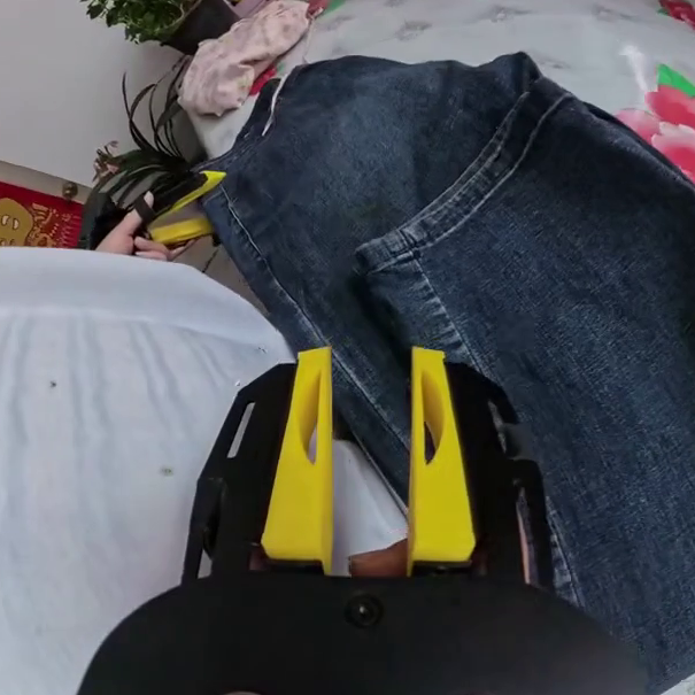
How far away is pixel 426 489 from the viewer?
68mm

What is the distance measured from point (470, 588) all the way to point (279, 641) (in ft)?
0.108

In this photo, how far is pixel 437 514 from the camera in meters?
0.063

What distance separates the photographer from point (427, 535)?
0.195 ft

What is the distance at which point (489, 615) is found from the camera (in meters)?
0.039

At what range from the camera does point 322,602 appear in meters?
0.043

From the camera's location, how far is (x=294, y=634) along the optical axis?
0.039m

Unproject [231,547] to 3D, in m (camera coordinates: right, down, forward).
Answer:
(-0.025, 0.042, 0.058)

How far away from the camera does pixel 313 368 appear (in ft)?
0.352

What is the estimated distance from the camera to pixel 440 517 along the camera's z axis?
6.2 centimetres

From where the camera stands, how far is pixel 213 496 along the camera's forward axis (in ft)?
0.229

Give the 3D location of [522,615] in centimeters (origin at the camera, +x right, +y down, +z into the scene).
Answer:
(2.9, 4.5, 3.8)

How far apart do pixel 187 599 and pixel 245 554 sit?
1.6cm

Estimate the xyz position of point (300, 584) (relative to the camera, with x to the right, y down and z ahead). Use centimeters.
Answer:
(-0.8, 4.1, 4.6)
